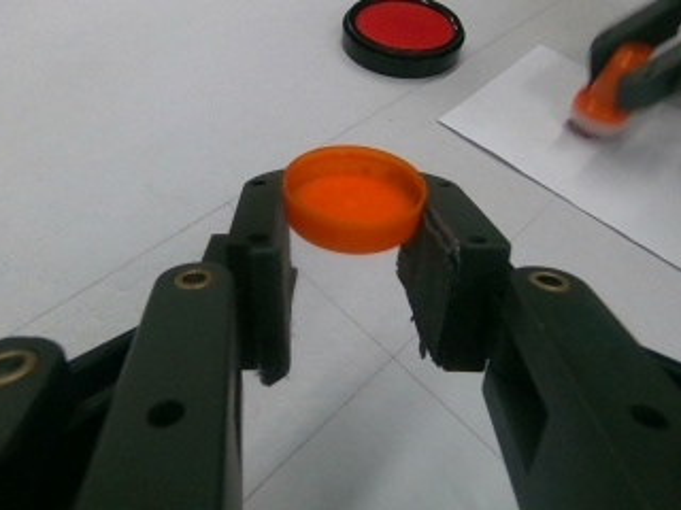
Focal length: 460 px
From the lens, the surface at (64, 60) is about 24.0 cm away.
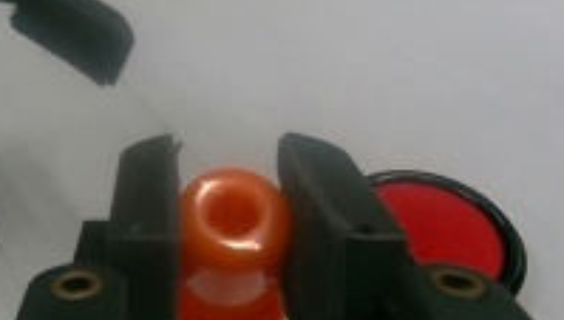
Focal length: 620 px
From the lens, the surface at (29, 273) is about 22.5 cm away.
